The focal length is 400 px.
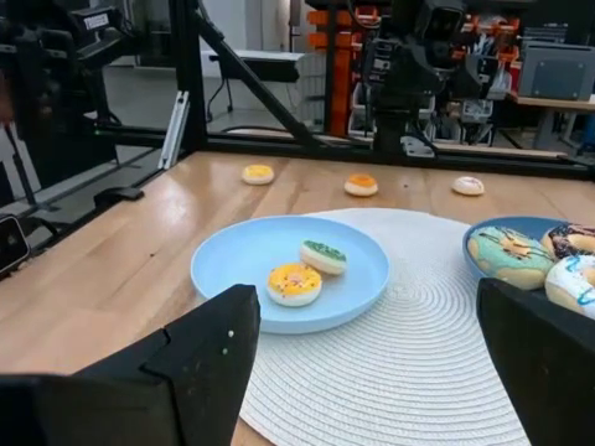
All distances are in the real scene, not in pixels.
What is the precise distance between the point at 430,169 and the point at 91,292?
55.3cm

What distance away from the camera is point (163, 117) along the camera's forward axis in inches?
143.73

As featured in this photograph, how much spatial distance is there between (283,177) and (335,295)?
331mm

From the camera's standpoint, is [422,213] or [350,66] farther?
[350,66]

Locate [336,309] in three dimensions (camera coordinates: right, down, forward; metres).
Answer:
(0.034, 0.073, 0.338)

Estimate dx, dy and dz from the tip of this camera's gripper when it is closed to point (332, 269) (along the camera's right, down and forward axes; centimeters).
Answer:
(1.3, 2.4, 25.9)

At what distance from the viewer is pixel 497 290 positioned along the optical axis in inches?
3.63

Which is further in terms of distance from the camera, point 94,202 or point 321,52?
point 321,52

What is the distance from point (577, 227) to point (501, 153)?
1.252 ft

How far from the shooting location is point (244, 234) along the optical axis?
439mm

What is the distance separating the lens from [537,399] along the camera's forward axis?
3.01 inches

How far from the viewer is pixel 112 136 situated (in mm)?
828

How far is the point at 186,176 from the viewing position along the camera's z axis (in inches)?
25.81

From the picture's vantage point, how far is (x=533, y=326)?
0.252 ft

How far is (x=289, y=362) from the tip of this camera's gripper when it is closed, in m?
0.202

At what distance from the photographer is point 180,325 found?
0.077 meters

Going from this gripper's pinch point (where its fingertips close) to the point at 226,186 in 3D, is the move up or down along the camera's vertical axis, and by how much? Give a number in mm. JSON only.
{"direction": "up", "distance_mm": 74}

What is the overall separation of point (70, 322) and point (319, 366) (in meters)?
0.208

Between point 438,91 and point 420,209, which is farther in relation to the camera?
point 420,209

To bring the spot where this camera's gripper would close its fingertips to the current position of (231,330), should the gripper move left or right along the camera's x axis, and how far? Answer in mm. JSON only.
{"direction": "left", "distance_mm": 33}

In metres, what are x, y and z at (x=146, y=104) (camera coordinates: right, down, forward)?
(-1.435, -1.137, 3.970)

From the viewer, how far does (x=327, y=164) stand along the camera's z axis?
71.2 cm

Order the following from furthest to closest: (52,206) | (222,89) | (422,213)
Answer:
(222,89), (52,206), (422,213)

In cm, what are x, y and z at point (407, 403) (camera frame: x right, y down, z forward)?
(7.2, 11.9, 25.6)

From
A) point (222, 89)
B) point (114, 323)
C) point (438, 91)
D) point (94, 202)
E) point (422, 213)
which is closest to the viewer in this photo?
point (114, 323)

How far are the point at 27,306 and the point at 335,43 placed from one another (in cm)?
242.4

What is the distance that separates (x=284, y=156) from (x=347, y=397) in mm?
547
